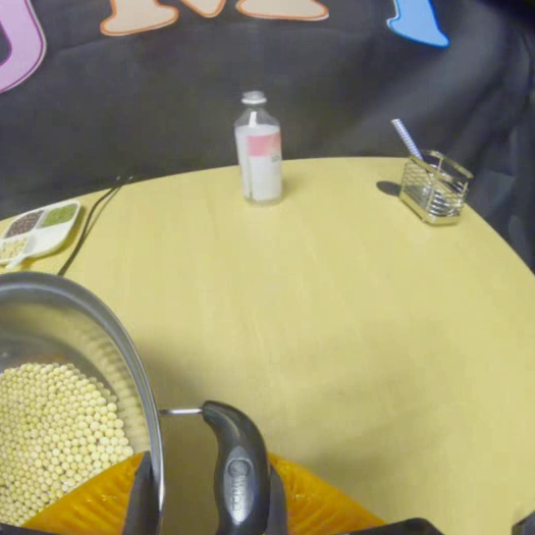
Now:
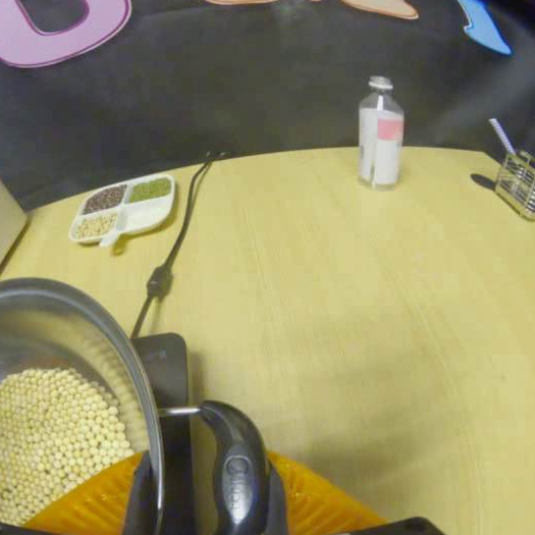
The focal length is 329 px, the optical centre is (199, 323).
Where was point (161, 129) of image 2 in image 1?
[76, 157]
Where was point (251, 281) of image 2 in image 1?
[112, 297]
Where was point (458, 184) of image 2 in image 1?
[357, 194]
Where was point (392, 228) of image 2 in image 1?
[257, 243]
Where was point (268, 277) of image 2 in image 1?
[126, 293]
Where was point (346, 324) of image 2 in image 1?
[178, 335]
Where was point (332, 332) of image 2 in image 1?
[163, 342]
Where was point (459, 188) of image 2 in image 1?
[357, 197]
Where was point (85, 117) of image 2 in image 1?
[12, 148]
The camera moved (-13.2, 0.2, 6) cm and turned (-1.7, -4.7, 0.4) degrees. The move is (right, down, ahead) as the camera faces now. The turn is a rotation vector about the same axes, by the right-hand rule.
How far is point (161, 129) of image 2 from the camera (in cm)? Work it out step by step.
In image 1: (76, 157)
Lens distortion: too large to triangulate
Estimated depth ≈ 49.1 cm
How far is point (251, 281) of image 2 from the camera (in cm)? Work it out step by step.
In image 1: (112, 297)
Lens distortion: too large to triangulate
Estimated depth ≈ 35.0 cm
